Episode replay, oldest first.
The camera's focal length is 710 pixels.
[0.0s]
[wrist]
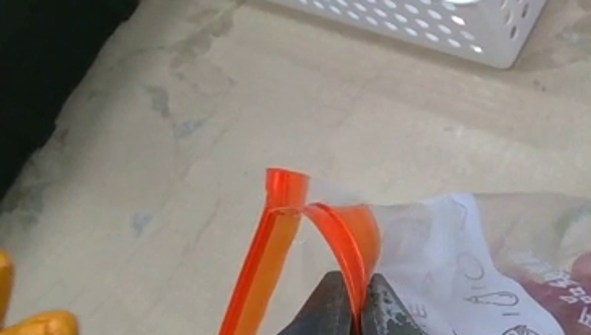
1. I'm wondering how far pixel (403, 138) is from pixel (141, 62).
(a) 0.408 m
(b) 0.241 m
b
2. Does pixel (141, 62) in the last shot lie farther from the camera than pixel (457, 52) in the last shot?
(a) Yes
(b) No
a
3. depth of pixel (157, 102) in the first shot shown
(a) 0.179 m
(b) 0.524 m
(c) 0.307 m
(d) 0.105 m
b
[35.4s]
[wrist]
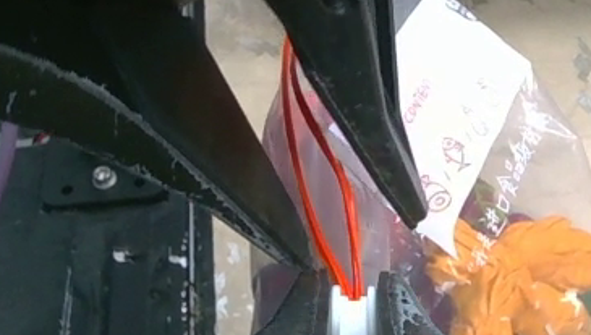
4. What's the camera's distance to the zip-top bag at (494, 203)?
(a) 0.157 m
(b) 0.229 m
b
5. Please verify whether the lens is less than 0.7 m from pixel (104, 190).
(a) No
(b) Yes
b
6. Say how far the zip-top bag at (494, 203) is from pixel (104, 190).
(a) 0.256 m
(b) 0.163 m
a
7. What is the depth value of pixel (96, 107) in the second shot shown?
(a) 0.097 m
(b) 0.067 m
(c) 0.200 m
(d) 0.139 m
d
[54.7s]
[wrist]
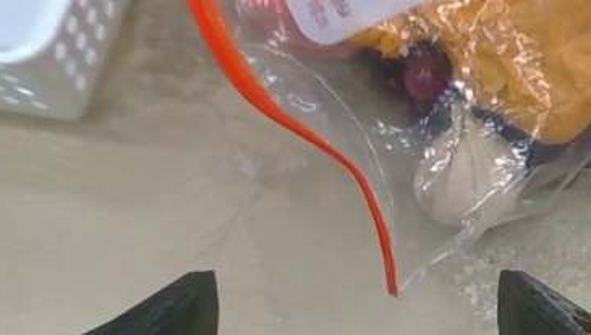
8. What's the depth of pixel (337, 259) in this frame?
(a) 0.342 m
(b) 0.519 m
a
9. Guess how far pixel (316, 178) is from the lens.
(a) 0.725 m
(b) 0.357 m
b
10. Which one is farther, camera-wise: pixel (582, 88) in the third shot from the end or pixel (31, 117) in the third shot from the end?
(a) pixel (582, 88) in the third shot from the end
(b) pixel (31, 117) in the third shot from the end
b
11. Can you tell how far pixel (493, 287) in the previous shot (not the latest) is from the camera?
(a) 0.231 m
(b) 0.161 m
a
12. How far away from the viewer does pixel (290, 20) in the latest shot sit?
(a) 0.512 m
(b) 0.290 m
b
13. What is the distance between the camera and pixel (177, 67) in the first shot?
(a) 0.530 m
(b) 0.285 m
a
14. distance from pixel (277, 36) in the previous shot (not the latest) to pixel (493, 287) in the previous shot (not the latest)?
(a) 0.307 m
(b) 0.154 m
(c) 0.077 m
a
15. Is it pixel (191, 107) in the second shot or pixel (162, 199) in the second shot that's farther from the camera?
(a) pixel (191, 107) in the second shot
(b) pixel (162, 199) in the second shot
b
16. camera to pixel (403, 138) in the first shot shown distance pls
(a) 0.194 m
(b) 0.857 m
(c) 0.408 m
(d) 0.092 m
c
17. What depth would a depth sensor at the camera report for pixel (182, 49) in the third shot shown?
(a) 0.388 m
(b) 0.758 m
a
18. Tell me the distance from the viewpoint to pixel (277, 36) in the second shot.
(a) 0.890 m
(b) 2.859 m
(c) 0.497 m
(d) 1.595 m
c
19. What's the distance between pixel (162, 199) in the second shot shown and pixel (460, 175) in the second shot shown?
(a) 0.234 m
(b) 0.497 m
a
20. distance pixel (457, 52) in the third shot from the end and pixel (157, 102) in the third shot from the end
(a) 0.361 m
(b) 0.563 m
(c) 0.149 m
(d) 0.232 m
d
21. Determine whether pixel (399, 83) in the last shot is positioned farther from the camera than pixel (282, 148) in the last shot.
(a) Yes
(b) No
b
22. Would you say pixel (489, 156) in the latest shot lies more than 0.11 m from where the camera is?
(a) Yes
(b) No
a
